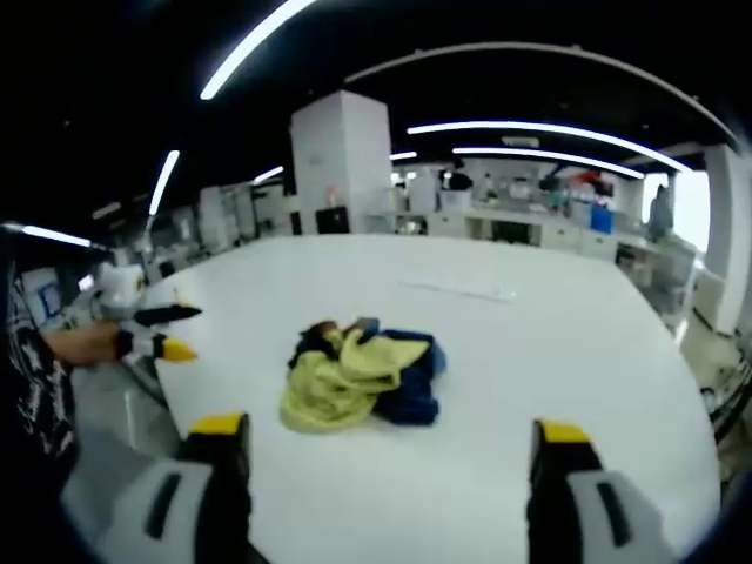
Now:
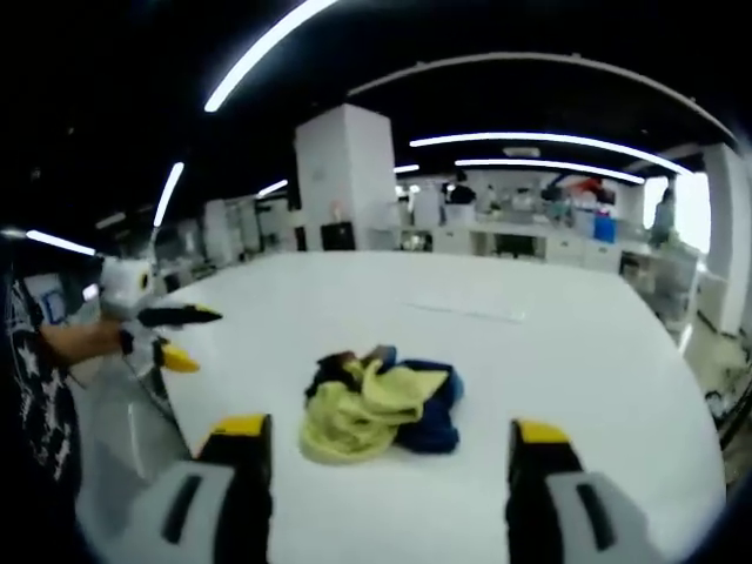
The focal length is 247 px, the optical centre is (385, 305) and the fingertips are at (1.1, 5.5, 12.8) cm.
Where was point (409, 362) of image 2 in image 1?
[389, 331]
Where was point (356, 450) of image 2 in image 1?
[334, 418]
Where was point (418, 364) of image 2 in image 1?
[398, 334]
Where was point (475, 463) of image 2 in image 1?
[457, 436]
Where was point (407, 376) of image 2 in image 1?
[386, 345]
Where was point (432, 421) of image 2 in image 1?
[411, 390]
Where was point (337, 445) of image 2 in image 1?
[315, 413]
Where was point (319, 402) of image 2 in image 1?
[299, 371]
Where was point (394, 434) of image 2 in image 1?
[373, 402]
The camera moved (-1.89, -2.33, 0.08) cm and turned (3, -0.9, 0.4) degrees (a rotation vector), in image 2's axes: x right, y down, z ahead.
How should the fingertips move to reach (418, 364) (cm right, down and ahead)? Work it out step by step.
In image 1: (398, 334)
Lens distortion: too large to triangulate
Estimated depth ≈ 30.4 cm
Right of the camera ≈ 4.2 cm
Down from the camera ≈ 7.6 cm
Offset = (right, down, depth) − fingertips = (4.2, 7.6, 30.4) − (1.1, 5.5, 12.8) = (3.1, 2.1, 17.6) cm
Would closing now pinch that exact spot? no
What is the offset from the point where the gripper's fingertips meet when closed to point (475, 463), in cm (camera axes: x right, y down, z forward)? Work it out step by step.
In image 1: (457, 436)
Lens distortion: too large to triangulate
Estimated depth ≈ 21.5 cm
Right of the camera ≈ 9.7 cm
Down from the camera ≈ 17.2 cm
Offset = (right, down, depth) − fingertips = (9.7, 17.2, 21.5) − (1.1, 5.5, 12.8) = (8.6, 11.7, 8.7) cm
Would closing now pinch that exact spot? no
